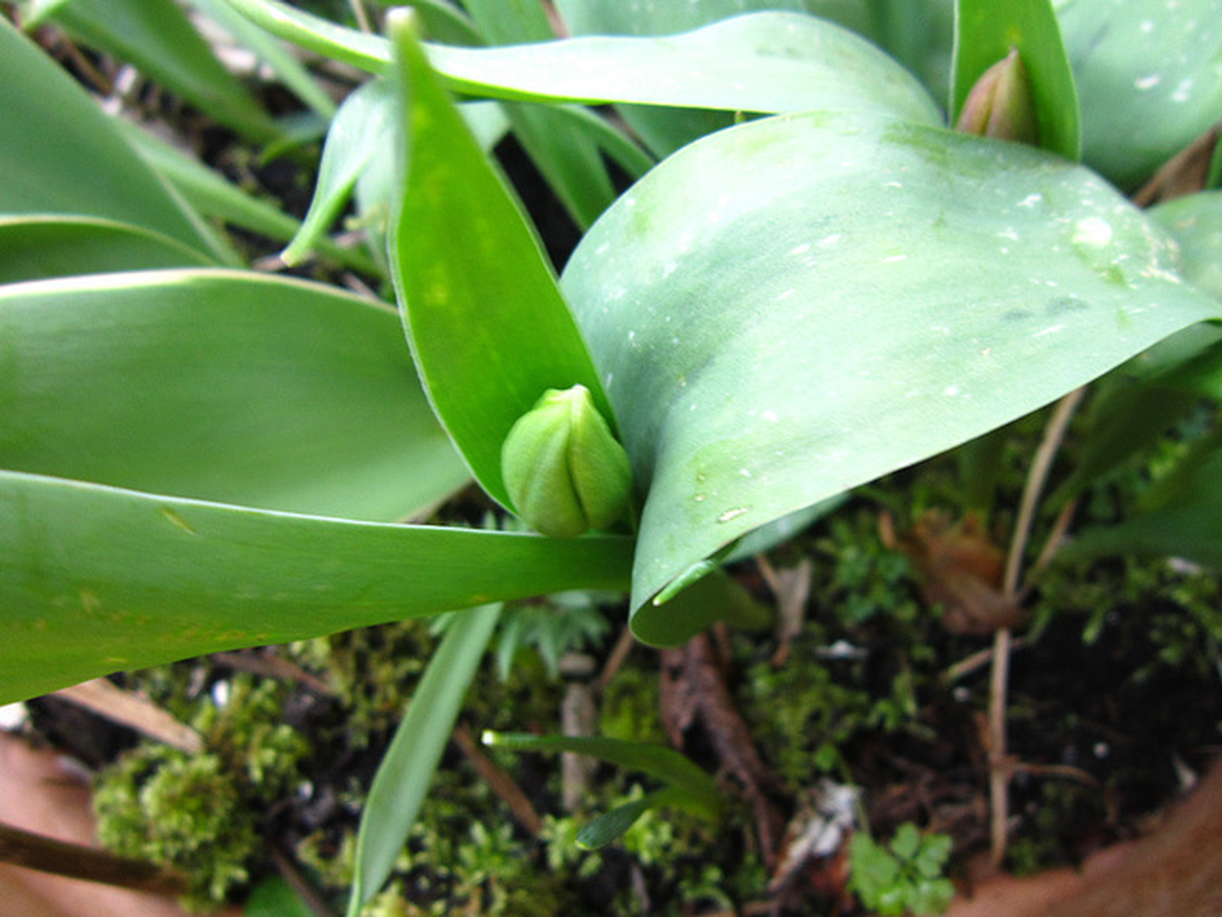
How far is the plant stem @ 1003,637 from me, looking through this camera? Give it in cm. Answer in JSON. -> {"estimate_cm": 28.5}
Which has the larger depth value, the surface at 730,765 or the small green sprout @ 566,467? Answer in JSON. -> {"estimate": "surface at 730,765"}
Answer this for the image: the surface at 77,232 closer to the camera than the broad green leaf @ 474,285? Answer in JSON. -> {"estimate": false}
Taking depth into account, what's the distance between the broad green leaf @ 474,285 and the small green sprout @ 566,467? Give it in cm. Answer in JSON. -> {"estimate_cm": 3.2}
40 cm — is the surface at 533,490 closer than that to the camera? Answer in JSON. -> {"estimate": true}
